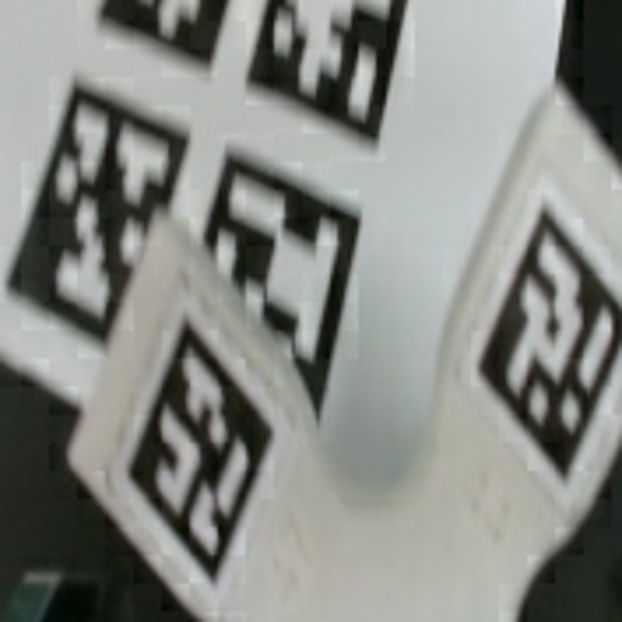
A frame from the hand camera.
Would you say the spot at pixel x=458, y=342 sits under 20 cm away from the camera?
yep
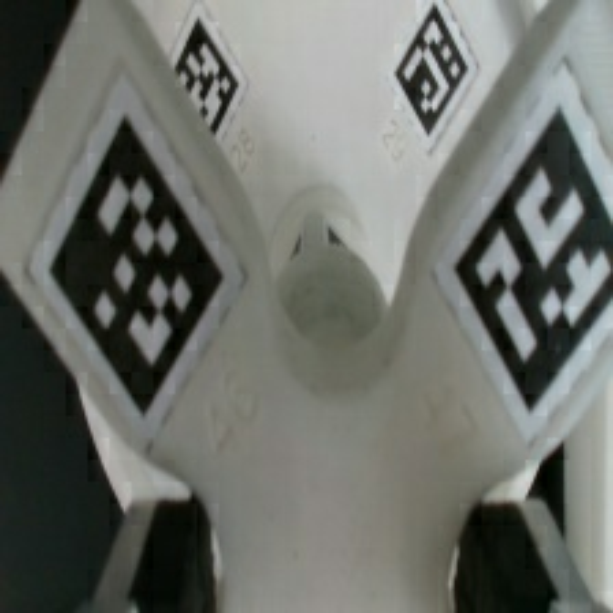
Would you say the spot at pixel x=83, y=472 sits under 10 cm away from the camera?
nope
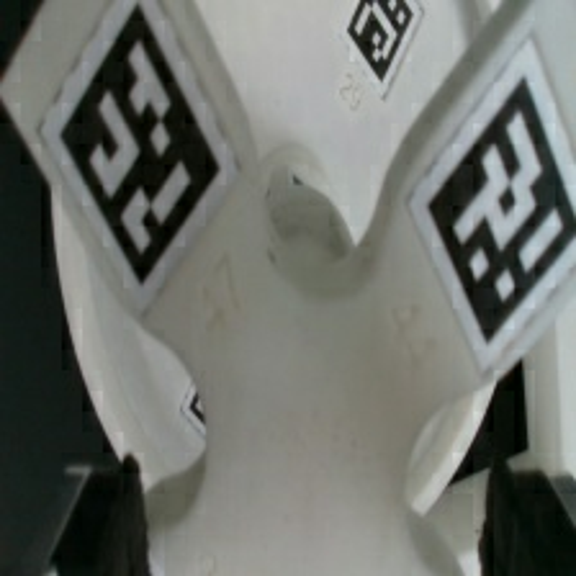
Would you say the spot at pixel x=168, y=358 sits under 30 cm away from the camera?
yep
